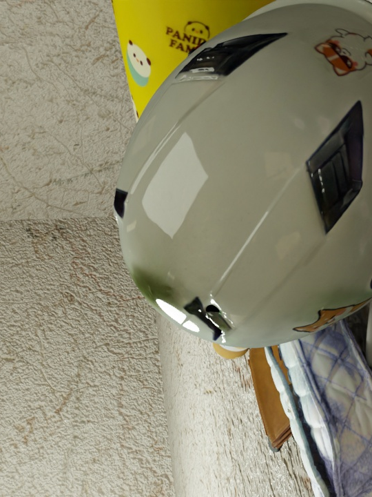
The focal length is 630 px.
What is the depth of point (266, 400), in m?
0.76
